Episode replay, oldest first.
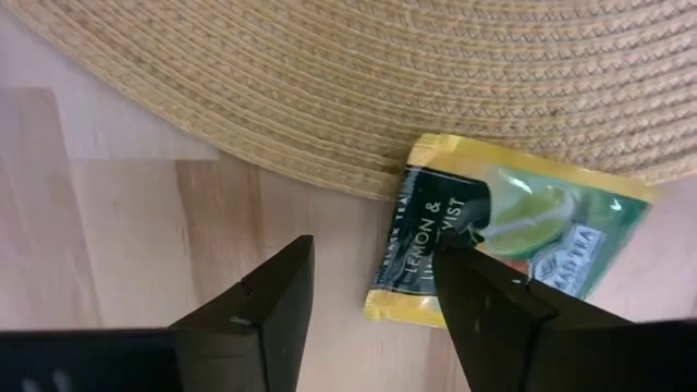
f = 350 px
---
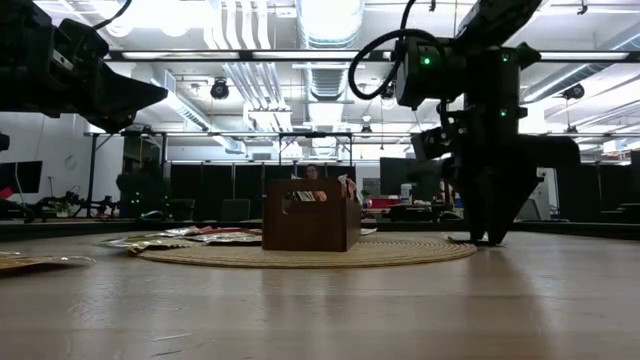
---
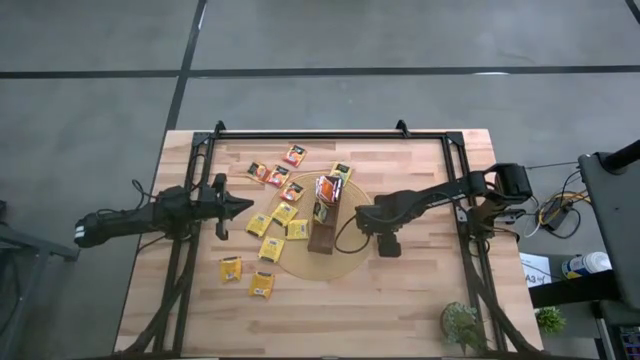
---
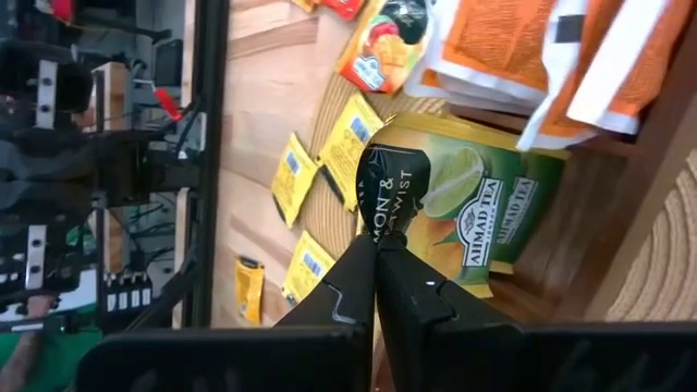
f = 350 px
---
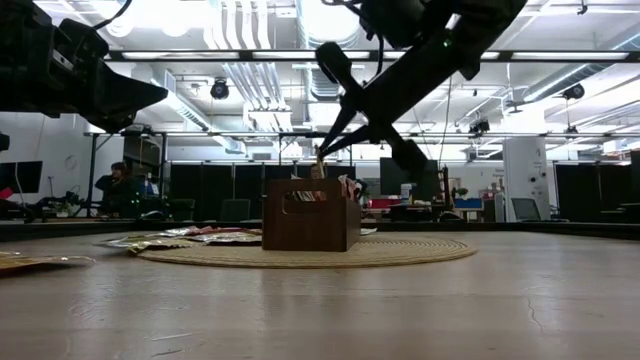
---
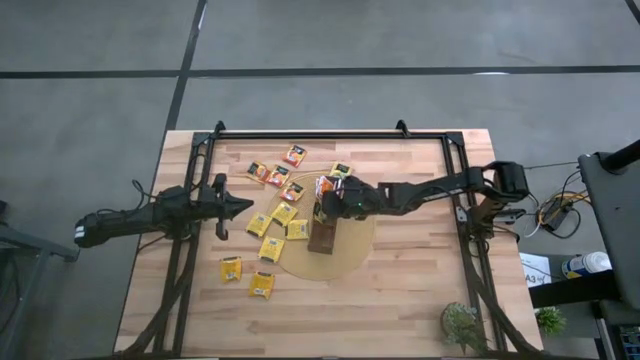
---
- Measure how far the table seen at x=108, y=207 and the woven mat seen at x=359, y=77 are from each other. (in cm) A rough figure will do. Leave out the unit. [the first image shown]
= 8
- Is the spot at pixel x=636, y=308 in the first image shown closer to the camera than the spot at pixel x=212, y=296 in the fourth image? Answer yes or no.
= yes
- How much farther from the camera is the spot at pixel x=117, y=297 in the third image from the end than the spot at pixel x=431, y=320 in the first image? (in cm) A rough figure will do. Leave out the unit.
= 135
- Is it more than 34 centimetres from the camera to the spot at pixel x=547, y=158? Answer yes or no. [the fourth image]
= no
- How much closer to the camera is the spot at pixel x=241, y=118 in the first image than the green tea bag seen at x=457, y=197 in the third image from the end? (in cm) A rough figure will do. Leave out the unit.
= 2
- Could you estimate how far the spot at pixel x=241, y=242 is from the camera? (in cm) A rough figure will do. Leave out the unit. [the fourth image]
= 44
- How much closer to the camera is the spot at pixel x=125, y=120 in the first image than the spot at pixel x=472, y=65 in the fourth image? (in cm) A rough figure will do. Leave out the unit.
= 3
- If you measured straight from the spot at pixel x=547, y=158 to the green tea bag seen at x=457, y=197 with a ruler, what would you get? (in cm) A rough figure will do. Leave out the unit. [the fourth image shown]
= 6
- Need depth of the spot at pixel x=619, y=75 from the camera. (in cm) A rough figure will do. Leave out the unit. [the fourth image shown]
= 8
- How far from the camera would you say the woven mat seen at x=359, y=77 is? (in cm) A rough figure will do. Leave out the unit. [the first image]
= 10
